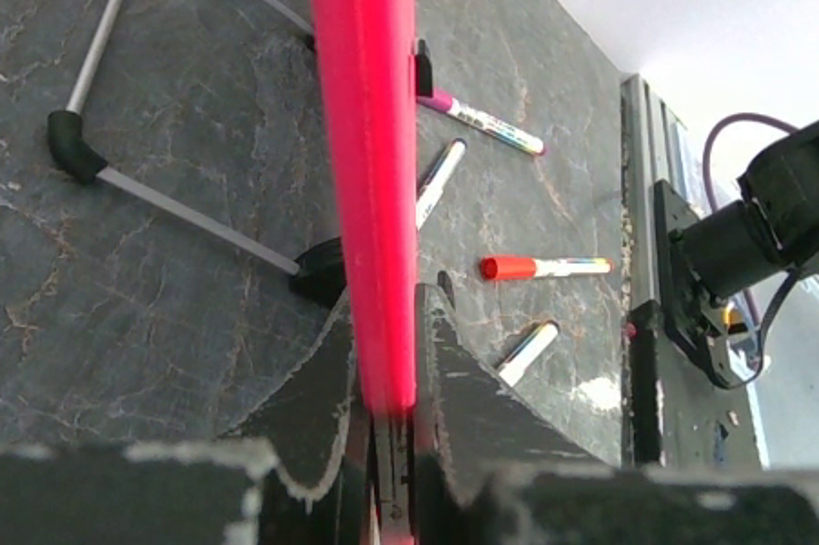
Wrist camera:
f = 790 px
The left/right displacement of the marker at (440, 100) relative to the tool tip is 2.3 centimetres to the right.
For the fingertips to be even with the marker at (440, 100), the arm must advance 25.8 centimetres.
